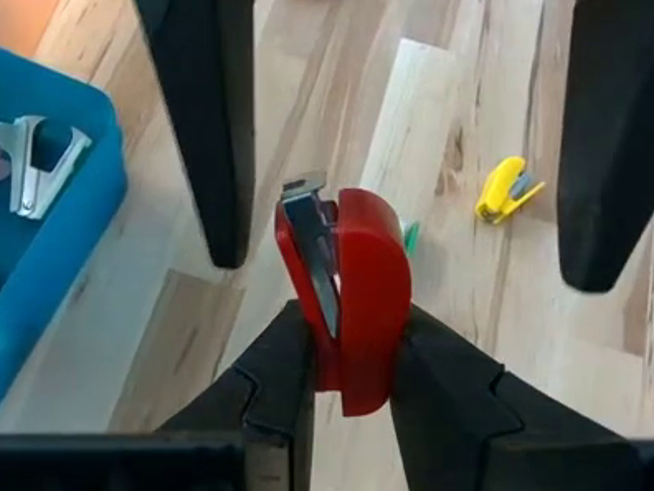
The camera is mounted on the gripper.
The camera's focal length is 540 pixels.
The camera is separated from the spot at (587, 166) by 0.085m.
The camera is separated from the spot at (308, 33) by 0.354m.
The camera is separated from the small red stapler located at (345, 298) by 0.091m.
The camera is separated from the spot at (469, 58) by 0.361m.
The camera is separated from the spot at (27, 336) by 0.259m.
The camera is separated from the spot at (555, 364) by 0.298m.
